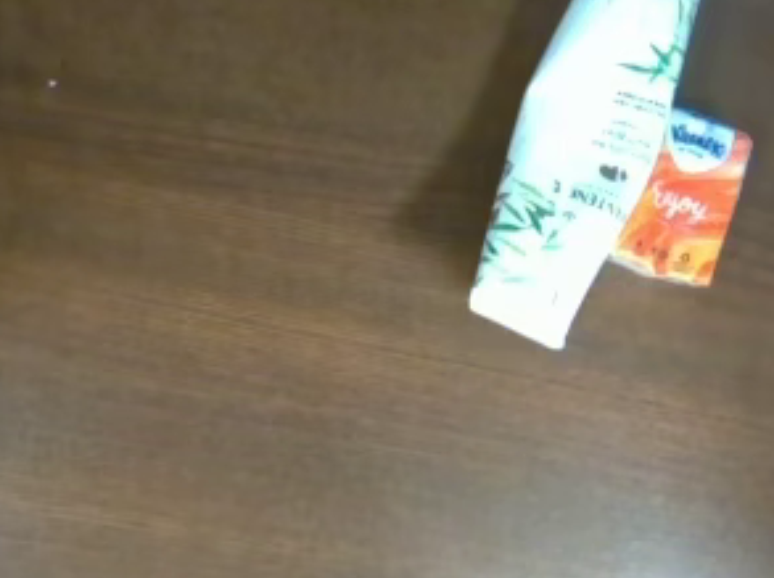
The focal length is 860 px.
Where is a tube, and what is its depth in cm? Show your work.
Position in the image: (603, 85)
Endpoints: (531, 79), (665, 130)
Size in pixels = √((665 − 531)² + (130 − 79)²) = 143 px
Actual size ≈ 6.5 cm
Depth = focal length × actual size / size in pixels = 860 × 6.5 / 143 = 39.1 cm
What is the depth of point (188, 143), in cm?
41.6
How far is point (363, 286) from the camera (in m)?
0.42
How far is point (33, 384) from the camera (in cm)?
41.7
